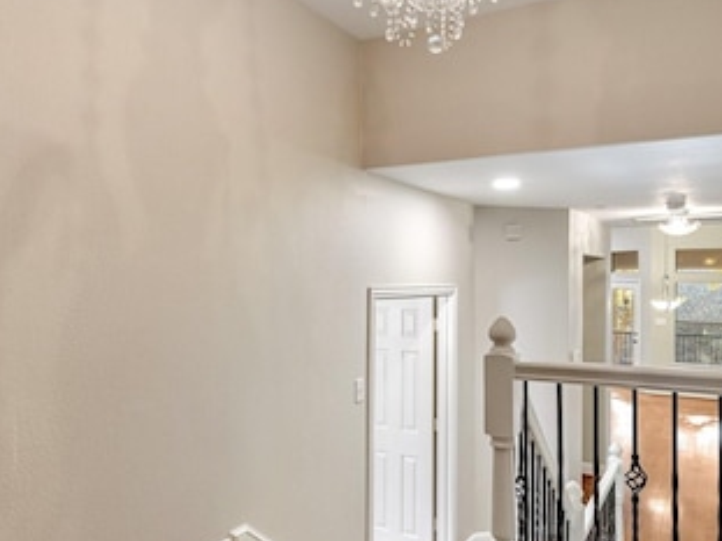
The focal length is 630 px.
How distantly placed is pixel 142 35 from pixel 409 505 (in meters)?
4.05

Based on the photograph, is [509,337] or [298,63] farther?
[298,63]

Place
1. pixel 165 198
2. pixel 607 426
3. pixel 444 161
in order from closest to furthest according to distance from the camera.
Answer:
1. pixel 165 198
2. pixel 444 161
3. pixel 607 426

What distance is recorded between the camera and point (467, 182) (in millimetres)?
4045

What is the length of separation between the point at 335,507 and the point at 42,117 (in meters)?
2.46

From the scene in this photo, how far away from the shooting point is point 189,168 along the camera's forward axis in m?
2.40

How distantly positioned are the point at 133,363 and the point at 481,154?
2017 millimetres

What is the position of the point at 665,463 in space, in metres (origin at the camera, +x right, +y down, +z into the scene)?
(3.71, 2.38, 7.90)

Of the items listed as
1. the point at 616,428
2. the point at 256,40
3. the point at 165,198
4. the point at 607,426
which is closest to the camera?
the point at 165,198

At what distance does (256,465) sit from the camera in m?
2.77

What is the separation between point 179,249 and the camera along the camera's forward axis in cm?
236

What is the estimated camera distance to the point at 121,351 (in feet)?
6.96

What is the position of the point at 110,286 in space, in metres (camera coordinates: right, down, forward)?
(-0.85, 0.06, 2.08)

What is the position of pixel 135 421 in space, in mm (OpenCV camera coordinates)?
(-802, 535, 2173)

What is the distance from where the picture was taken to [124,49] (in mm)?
2148

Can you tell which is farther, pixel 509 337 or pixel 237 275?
pixel 237 275

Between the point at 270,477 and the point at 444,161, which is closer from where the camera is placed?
the point at 270,477

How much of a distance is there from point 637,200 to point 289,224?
3398 millimetres

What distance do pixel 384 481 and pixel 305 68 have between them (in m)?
3.38

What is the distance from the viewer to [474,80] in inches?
129

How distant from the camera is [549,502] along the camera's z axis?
2.59m

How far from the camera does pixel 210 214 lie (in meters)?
2.50

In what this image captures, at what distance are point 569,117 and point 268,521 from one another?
2349mm
